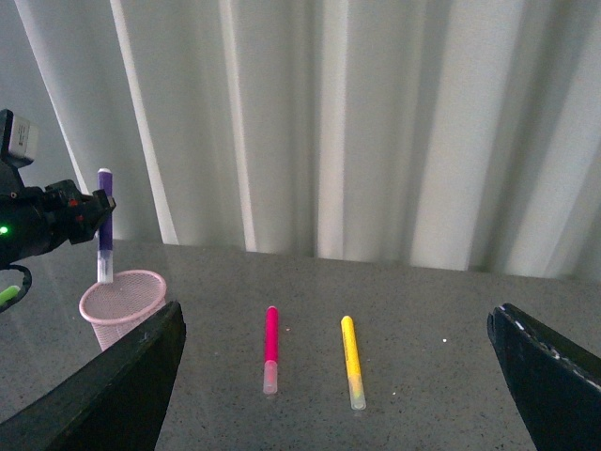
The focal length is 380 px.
Operator: How far do I need to slide sideways to line up with the purple pen at (105, 176)?
A. 0.220 m to the right
B. 0.220 m to the left
Robot: B
Operator: What's the approach-axis offset to the purple pen at (105, 176) from the fingertips?
A. 0.193 m
B. 0.301 m
Robot: B
